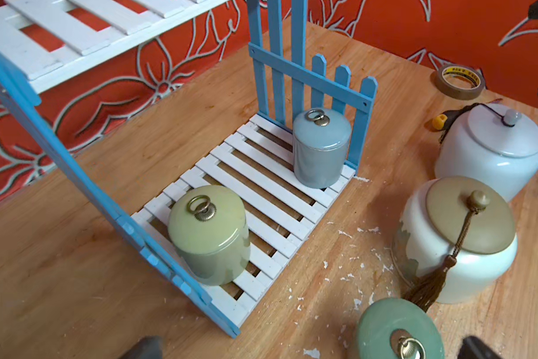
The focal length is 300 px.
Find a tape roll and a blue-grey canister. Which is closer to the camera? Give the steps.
Tape roll: pixel (465, 93), depth ≈ 62.9 cm
Blue-grey canister: pixel (320, 125), depth ≈ 39.9 cm
Depths: 39.9 < 62.9
Closer: blue-grey canister
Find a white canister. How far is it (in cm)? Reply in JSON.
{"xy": [492, 149], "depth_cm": 39.2}
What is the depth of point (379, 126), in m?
0.571
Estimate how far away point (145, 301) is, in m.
0.364
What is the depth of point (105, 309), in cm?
35.7
